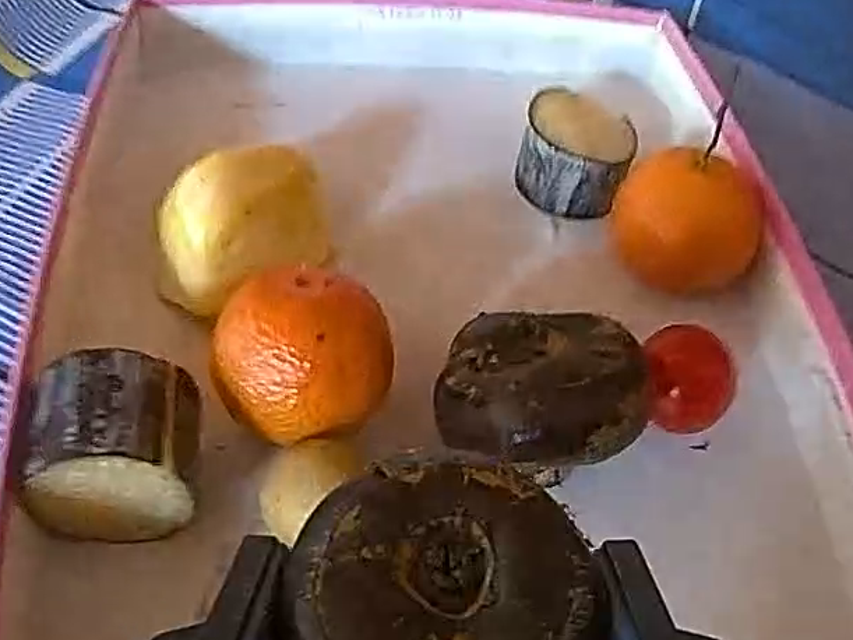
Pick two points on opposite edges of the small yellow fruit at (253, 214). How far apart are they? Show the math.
Physical size ≈ 4.4 cm
Edge pixels: (161, 259), (318, 184)
Size in pixels = √((318 - 161)² + (259 - 184)²) = 174 px
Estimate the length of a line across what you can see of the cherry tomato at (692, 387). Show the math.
Physical size ≈ 2.5 cm
Edge pixels: (685, 324), (697, 431)
Size in pixels = √((697 - 685)² + (431 - 324)²) = 108 px
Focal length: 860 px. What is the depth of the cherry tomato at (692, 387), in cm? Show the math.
Distance = focal length · physical size / size in pixels = 860 · 2.5 / 108 = 19.9 cm
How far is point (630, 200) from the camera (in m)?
0.22
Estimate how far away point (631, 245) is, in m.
0.22
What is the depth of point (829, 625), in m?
0.17
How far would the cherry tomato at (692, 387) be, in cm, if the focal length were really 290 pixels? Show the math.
Distance = focal length · physical size / size in pixels = 290 · 2.5 / 108 = 6.7 cm
